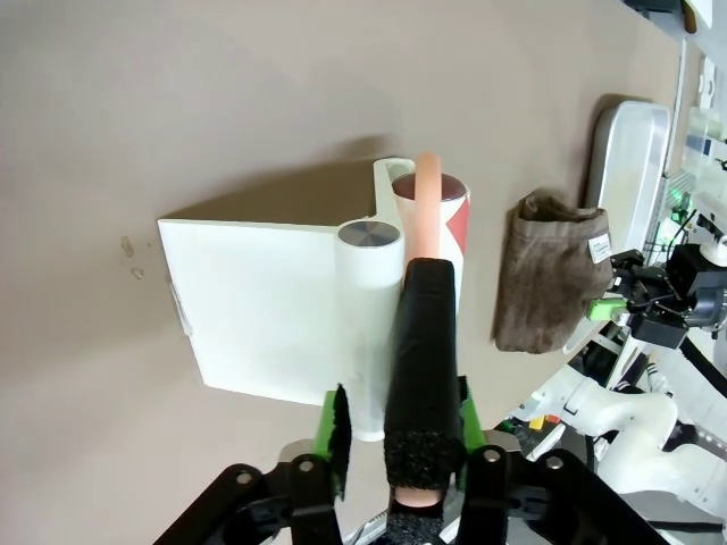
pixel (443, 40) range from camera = 23 centimeters
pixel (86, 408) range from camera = 18 centimeters
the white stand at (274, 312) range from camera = 18 centimeters
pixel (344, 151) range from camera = 22 centimeters
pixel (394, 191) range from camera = 20 centimeters
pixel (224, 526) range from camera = 7 centimeters
